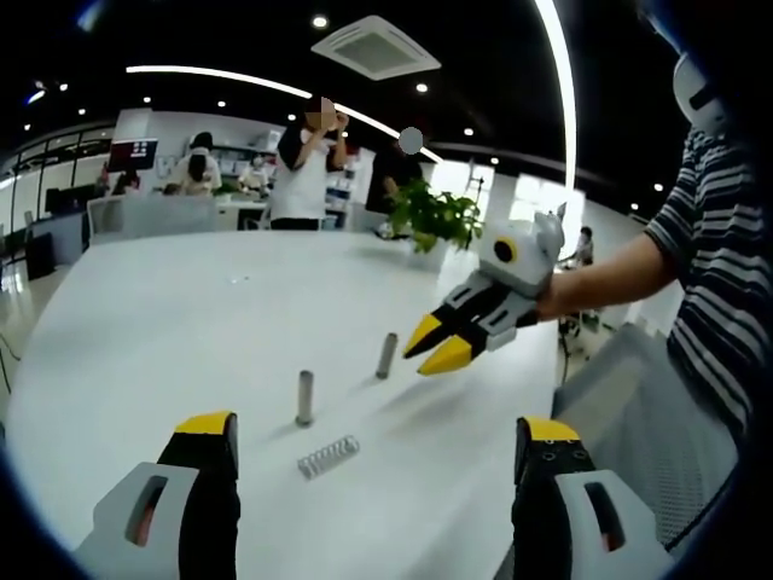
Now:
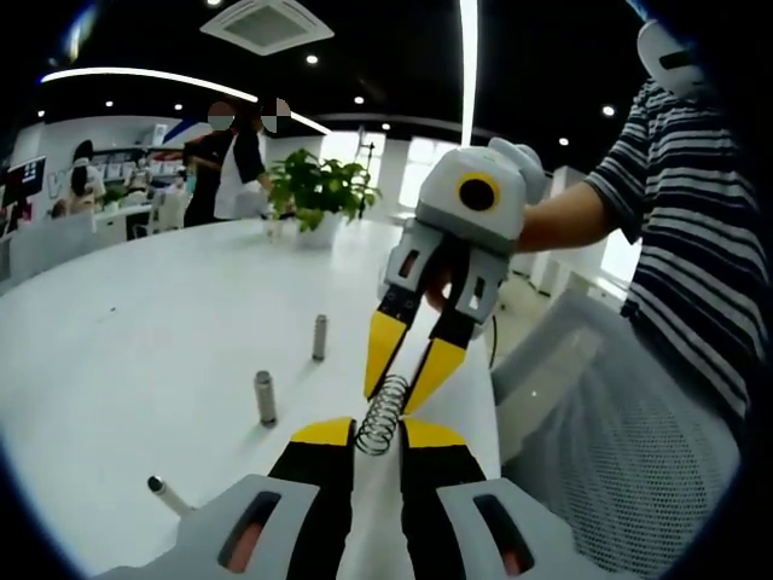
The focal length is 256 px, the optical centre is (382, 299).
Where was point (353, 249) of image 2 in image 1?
[455, 275]
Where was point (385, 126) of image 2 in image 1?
[494, 160]
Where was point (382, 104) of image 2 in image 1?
[490, 138]
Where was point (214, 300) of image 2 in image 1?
[339, 291]
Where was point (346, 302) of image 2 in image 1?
hidden
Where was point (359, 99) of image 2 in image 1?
[468, 131]
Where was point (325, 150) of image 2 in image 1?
[436, 178]
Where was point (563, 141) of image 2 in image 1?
[658, 187]
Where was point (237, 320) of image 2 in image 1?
[360, 309]
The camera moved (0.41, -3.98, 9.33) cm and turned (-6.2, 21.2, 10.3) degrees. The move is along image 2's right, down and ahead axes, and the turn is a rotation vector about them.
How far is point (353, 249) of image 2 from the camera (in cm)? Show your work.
Match in image 1: (455, 275)
Lens distortion: small
Without the rotation = (455, 275) rotated by (6.2, -21.2, -10.3) degrees = (351, 244)
Shift in y = 244 − 249 = -5 px, too small to triangulate
Depth by eye ≈ 88.9 cm
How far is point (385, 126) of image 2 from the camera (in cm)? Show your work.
Match in image 1: (494, 160)
Lens distortion: too large to triangulate
Depth by eye ≈ 433.8 cm
